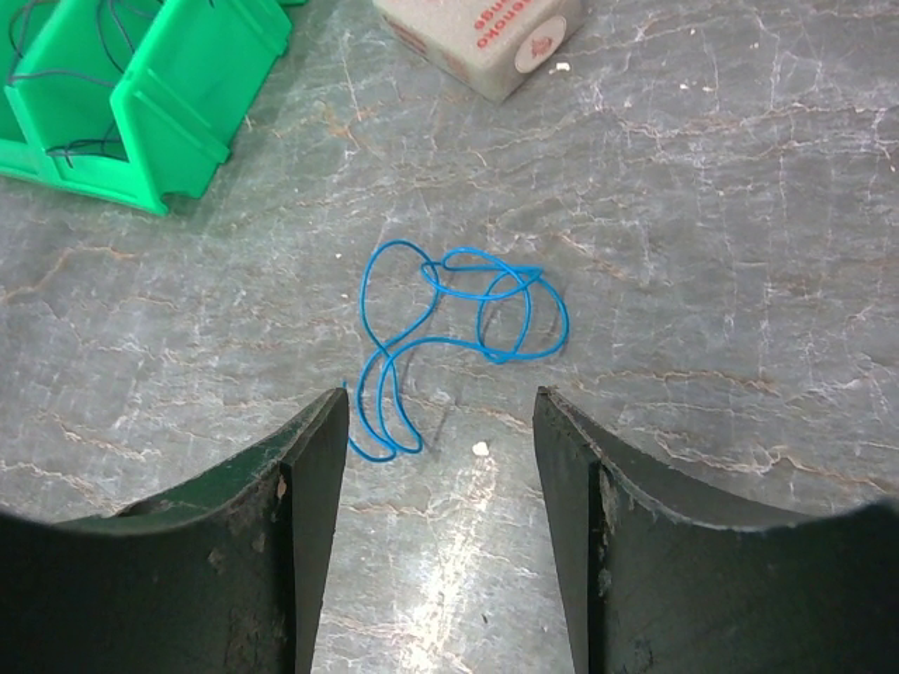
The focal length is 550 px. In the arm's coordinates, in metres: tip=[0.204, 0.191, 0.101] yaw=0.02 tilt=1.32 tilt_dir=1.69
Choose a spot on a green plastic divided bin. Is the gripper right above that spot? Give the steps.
Green plastic divided bin: pixel (163, 118)
Spot straight below the gripper: (524, 462)
Error right in the picture: about -0.184 m
Error up in the picture: about 0.205 m
Picture right, in the arm's axes = (cos(yaw), sin(yaw)) = (cos(0.02), sin(0.02)) = (1.000, 0.020)
Picture up, in the arm's axes = (-sin(yaw), cos(yaw)) = (-0.020, 1.000)
Move = error right * picture right + error up * picture up = -0.184 * (1.000, 0.020) + 0.205 * (-0.020, 1.000) = (-0.188, 0.201) m
New position = tip + move = (0.204, 0.191) + (-0.188, 0.201) = (0.016, 0.392) m
Distance to move = sqrt((-0.188)^2 + 0.201^2) = 0.275 m
Lined up (within 0.02 m)? 0.275 >= 0.02, so no
